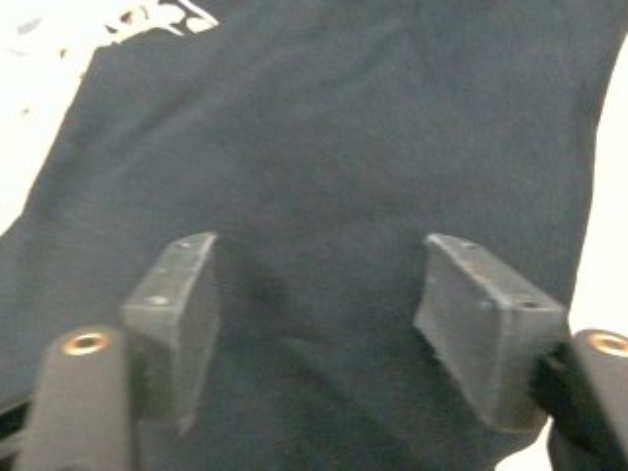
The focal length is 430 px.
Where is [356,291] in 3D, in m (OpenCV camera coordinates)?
(0.009, 0.013, 0.098)

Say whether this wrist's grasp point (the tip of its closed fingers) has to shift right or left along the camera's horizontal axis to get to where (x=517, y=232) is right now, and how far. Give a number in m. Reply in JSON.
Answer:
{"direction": "right", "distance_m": 0.049}

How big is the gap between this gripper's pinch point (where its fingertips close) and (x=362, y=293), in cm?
2.0

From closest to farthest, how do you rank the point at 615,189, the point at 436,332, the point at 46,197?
the point at 436,332
the point at 46,197
the point at 615,189

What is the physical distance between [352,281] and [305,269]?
1.9 cm

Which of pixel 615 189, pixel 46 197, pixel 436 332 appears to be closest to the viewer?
pixel 436 332

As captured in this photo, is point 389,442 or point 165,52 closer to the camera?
point 389,442

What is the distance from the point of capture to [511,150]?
13.0 cm

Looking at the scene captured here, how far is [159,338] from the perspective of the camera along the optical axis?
6.3 centimetres

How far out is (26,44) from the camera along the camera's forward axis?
13.3cm

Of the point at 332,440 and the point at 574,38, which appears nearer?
the point at 332,440

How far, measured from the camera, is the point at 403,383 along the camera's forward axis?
9.3cm

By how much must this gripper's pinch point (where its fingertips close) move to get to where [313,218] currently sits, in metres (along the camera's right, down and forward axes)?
(-0.001, -0.011, 0.005)

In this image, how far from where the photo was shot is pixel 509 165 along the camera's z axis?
12.8 centimetres

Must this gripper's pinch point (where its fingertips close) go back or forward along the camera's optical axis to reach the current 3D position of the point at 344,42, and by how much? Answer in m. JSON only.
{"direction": "forward", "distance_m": 0.025}

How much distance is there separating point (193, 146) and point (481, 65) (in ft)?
0.308

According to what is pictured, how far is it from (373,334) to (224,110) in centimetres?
7.9

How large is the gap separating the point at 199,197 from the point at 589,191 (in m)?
0.115

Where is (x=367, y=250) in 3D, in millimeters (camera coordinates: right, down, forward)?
(13, 4, 103)

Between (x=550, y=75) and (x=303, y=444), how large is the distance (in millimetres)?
131

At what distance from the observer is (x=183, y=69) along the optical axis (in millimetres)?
132

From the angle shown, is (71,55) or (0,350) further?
(71,55)

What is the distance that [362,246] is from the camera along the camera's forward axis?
4.28 inches

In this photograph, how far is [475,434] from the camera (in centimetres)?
9.2

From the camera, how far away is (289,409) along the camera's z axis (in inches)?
3.57

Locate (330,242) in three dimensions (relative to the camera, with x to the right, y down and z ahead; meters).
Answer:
(0.004, 0.002, 0.117)

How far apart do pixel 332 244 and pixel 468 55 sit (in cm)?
7.7
